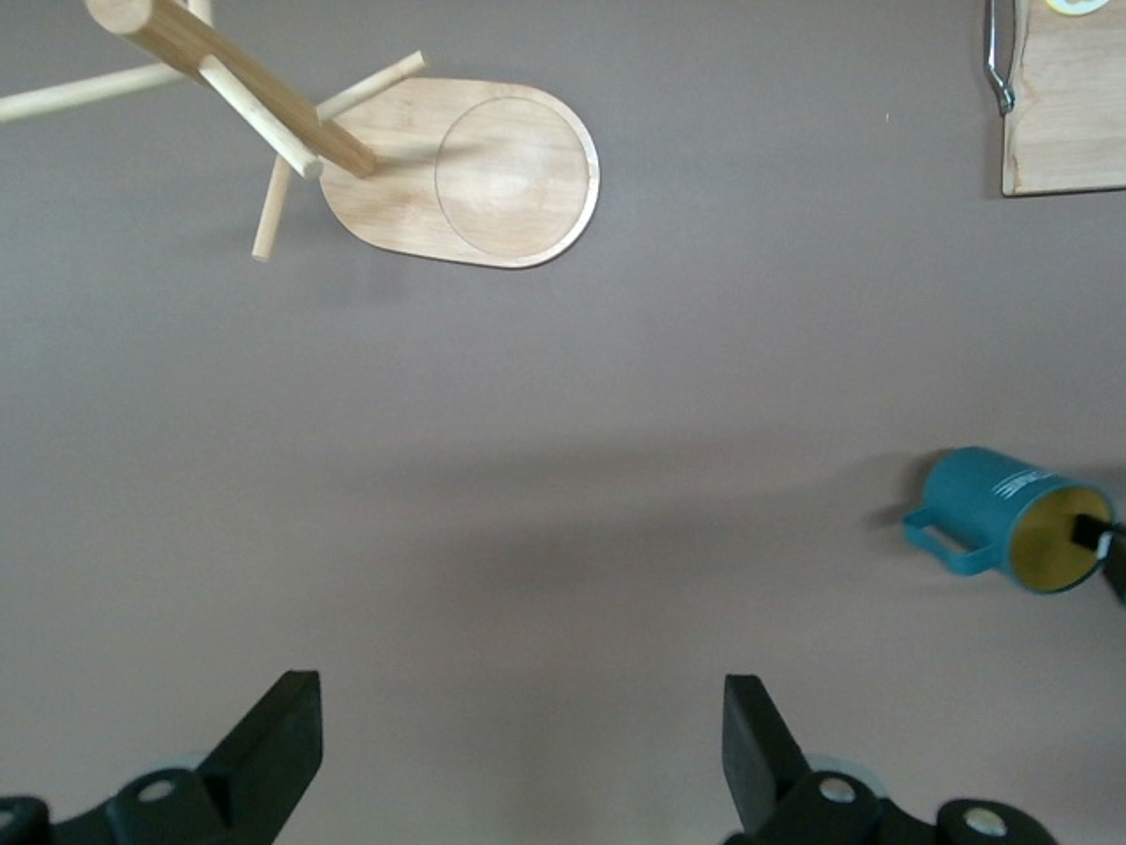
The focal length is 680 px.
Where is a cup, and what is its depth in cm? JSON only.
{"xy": [994, 511], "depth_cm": 47.6}
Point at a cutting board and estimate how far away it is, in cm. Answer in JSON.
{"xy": [1065, 127], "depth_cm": 51.2}
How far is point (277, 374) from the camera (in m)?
0.569
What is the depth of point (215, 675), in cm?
61.8
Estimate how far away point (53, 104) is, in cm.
29.4
